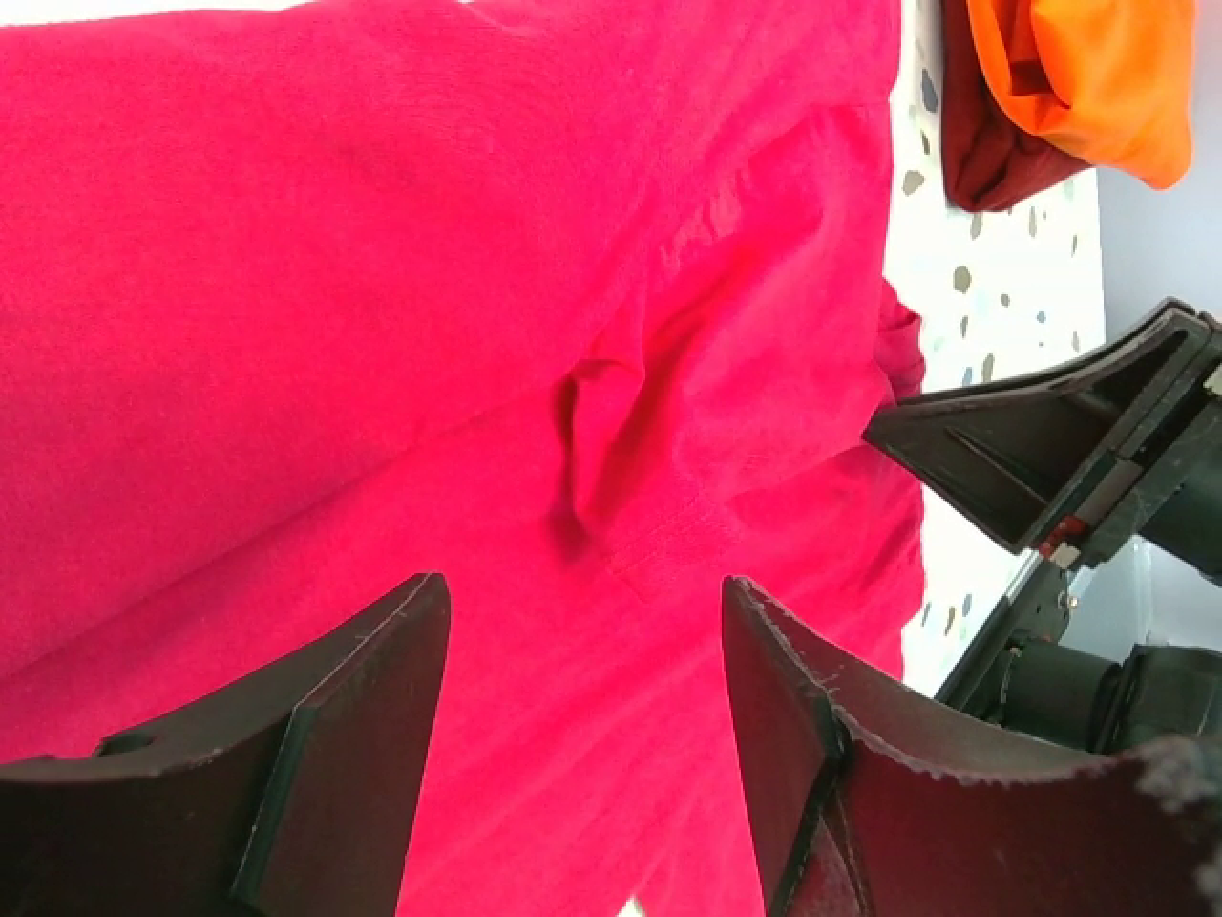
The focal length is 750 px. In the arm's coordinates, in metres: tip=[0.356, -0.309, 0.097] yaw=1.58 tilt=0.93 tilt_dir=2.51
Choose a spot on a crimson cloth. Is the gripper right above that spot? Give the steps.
Crimson cloth: at (499, 295)
Spot straight below the gripper: (411, 518)
Gap right in the picture ≈ 0.026 m
Gap up in the picture ≈ 0.062 m
Picture right, in the arm's axes = (cos(yaw), sin(yaw)) = (cos(1.58), sin(1.58)) = (-0.009, 1.000)
Picture up, in the arm's axes = (-sin(yaw), cos(yaw)) = (-1.000, -0.009)
Move = gap right * picture right + gap up * picture up = 0.026 * (-0.009, 1.000) + 0.062 * (-1.000, -0.009) = (-0.062, 0.025) m
Goal = tip + move = (0.356, -0.309) + (-0.062, 0.025) = (0.294, -0.284) m
Length of the move = sqrt((-0.062)^2 + 0.025^2) = 0.067 m
Lined up (within 0.02 m)? 0.067 >= 0.02, so no
